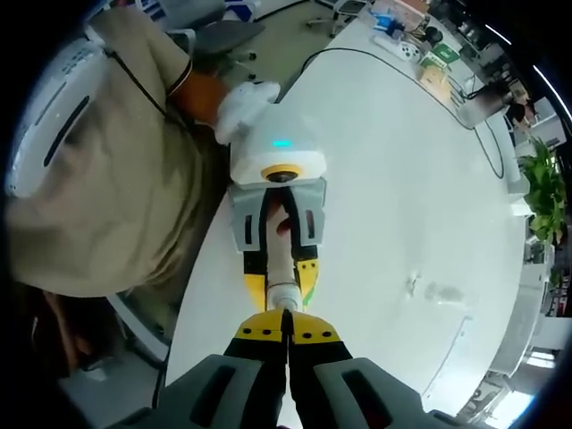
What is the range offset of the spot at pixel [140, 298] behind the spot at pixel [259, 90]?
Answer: Approx. 144 millimeters
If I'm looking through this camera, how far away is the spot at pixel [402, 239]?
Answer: Approx. 256 millimeters
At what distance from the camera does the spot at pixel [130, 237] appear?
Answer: Approx. 177 millimeters
